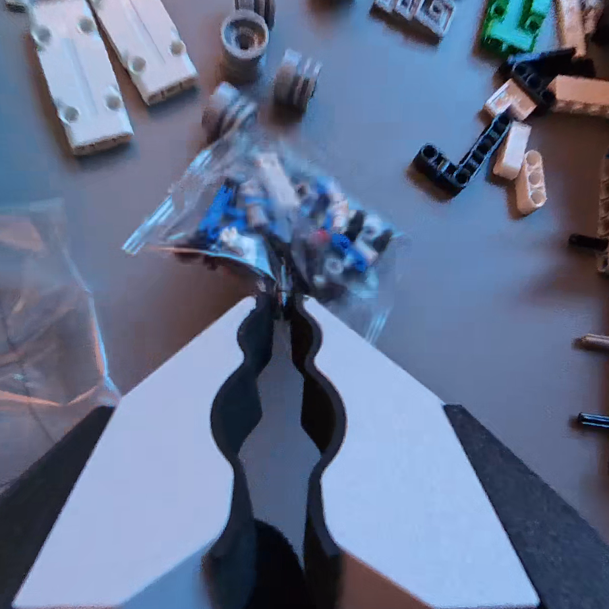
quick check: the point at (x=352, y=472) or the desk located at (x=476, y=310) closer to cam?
the point at (x=352, y=472)
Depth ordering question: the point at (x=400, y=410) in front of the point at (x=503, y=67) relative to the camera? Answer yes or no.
yes
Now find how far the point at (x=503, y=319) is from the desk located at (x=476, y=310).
1.2 centimeters
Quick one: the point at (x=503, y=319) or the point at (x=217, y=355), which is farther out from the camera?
the point at (x=503, y=319)
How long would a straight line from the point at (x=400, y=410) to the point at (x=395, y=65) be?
18.3 centimeters
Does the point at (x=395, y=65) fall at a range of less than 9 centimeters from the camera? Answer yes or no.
no
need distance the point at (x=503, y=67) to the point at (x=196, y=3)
12.9 centimeters
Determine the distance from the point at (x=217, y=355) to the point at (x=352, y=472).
4.1 centimeters
